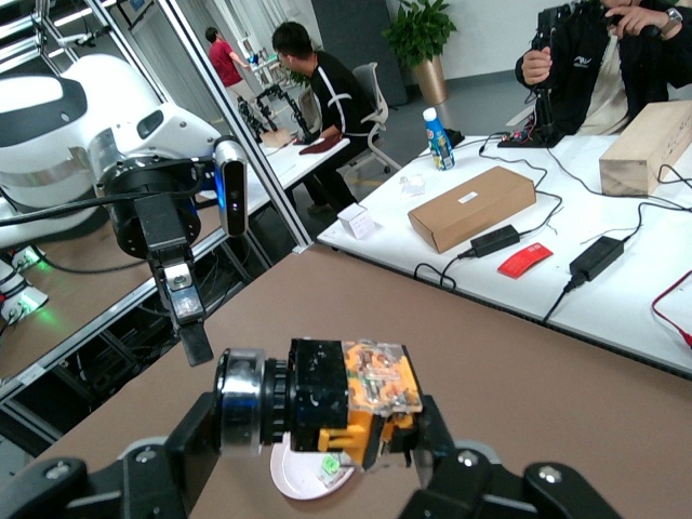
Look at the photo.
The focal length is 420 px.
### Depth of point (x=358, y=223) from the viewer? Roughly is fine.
about 50 inches

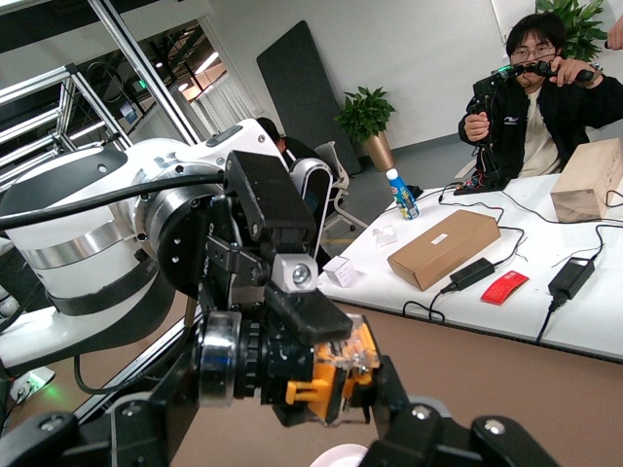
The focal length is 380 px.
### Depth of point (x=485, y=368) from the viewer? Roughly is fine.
about 29 inches

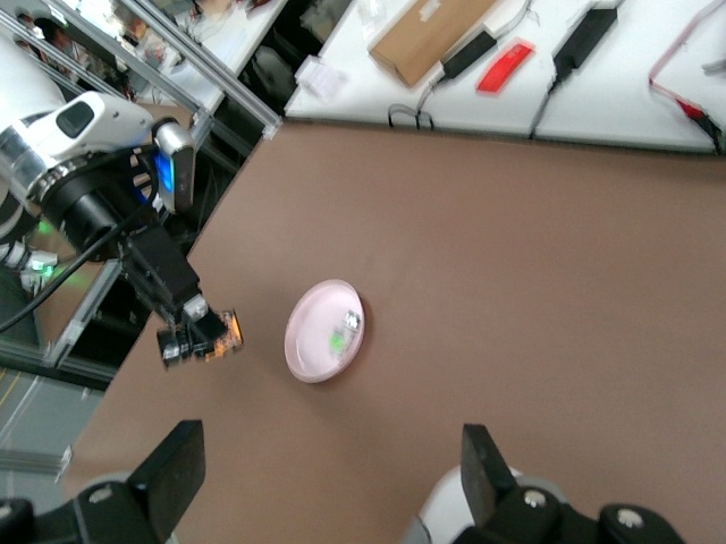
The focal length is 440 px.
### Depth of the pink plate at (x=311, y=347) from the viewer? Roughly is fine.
about 31 inches

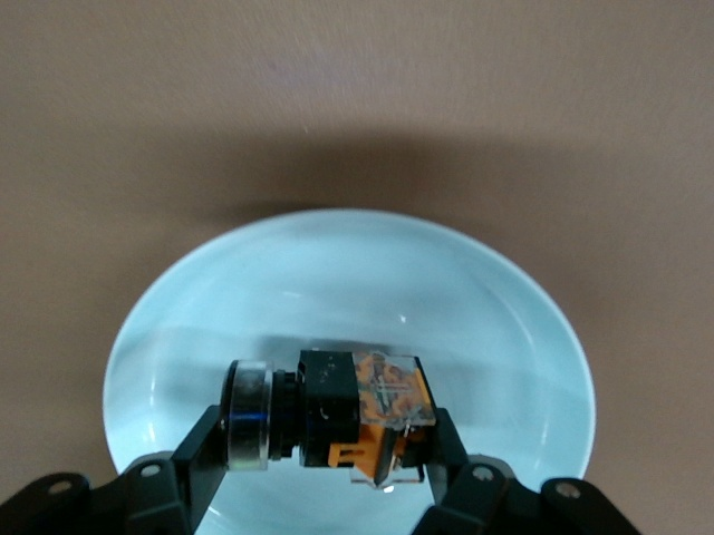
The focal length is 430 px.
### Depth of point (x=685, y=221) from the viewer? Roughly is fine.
about 6 inches

